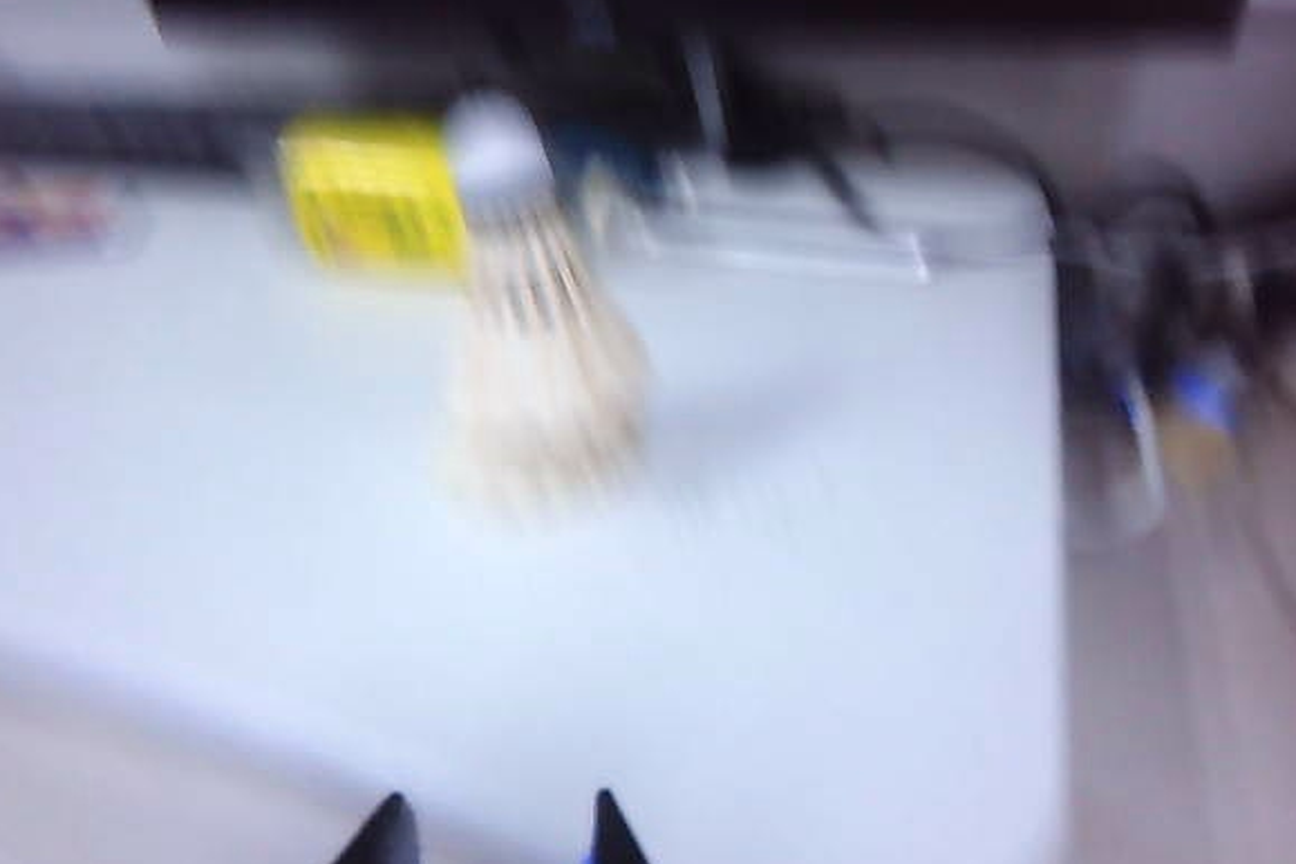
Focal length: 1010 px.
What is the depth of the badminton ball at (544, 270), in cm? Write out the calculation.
Real span: about 9.8 cm
Endpoints: (543, 145), (548, 499)
Span in pixels = sqrt((548 - 543)^2 + (499 - 145)^2) = 354 px
Depth = focal length * real span / span in pixels = 1010 * 9.8 / 354 = 28.0 cm
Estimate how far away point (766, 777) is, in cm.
21.6
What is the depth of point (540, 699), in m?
0.24
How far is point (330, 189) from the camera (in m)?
0.44
